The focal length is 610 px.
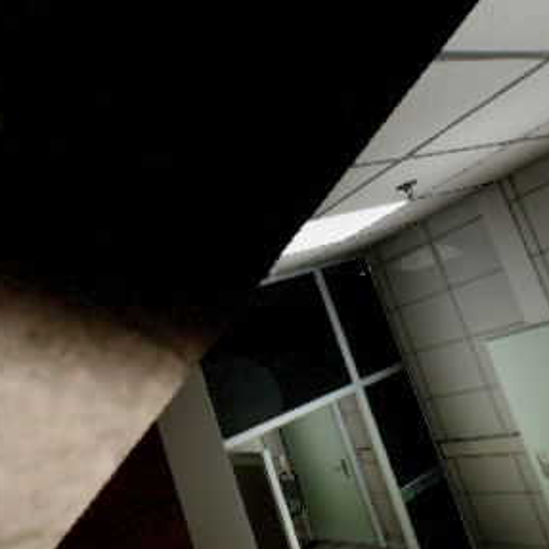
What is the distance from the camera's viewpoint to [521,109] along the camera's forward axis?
2.89 metres

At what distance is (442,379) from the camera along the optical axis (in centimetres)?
609

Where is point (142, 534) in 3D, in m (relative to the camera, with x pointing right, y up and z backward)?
(-0.57, -1.18, -3.07)

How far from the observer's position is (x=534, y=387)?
4902mm

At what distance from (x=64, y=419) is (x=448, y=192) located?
4543 mm

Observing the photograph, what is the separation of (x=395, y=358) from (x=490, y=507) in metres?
1.68

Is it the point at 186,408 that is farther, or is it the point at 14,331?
the point at 186,408

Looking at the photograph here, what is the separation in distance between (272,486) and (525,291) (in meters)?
2.53

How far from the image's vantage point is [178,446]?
321 cm

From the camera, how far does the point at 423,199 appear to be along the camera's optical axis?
4595 millimetres

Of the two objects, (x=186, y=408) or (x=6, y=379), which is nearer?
(x=6, y=379)

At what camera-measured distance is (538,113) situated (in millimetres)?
3084

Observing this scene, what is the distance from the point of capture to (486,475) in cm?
588

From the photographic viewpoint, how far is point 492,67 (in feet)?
7.06

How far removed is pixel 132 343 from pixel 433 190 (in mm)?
4082

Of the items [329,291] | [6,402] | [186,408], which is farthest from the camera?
[329,291]

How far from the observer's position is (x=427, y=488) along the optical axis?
6.19 meters

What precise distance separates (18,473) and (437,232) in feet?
18.2

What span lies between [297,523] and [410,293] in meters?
4.80

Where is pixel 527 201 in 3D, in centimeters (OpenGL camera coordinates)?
(209, 60, -475)

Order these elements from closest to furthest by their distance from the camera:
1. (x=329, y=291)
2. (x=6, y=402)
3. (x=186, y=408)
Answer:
(x=6, y=402) → (x=186, y=408) → (x=329, y=291)

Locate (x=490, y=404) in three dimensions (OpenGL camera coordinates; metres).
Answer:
(2.04, -1.19, -5.62)
